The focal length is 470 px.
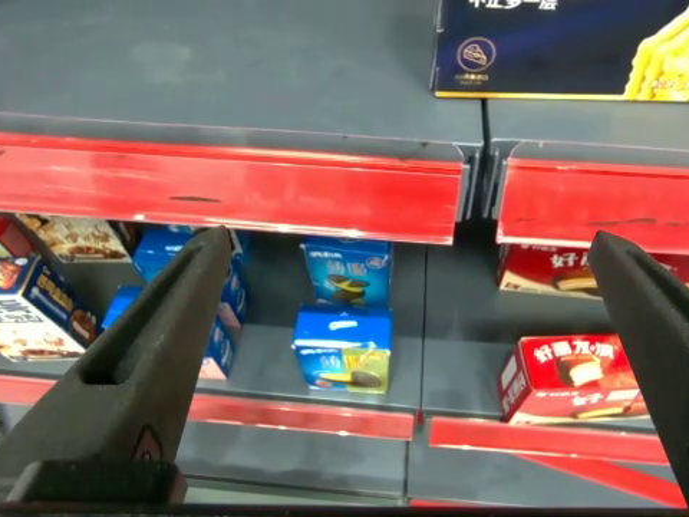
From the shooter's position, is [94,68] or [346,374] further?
[346,374]

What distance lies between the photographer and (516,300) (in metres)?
0.59

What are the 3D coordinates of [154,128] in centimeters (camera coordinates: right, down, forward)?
(-8.7, -6.0, 22.3)

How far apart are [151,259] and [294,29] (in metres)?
0.38

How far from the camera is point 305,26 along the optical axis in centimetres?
25.8

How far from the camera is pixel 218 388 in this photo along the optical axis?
1.841 feet

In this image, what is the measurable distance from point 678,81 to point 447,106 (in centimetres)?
10.1

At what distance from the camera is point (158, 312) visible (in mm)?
93

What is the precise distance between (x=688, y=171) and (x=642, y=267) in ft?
0.40

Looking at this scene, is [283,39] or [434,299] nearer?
[283,39]

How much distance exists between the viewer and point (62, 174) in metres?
0.23

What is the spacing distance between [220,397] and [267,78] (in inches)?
16.61

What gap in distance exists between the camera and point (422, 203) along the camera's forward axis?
0.689 feet

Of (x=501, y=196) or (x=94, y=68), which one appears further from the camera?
(x=94, y=68)

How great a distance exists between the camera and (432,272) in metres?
0.63

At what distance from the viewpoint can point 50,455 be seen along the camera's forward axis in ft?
0.22

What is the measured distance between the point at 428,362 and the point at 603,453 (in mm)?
224

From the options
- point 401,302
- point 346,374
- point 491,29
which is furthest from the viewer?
point 401,302

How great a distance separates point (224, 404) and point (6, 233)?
33.0 cm

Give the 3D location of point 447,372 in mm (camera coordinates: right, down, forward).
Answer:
(123, 137, 555)

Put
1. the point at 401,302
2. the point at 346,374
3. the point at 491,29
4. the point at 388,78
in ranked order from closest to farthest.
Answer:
the point at 491,29
the point at 388,78
the point at 346,374
the point at 401,302

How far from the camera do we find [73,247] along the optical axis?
657 mm

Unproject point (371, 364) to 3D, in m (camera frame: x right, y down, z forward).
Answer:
(0.027, 0.107, 0.475)
